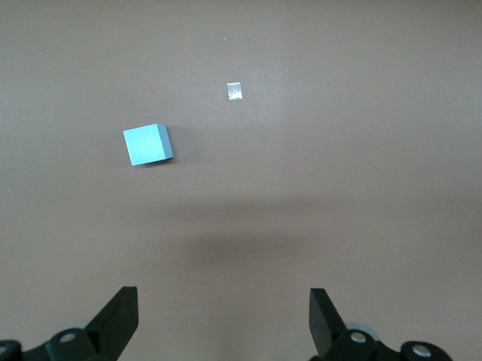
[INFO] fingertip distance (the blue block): 15.0 in.
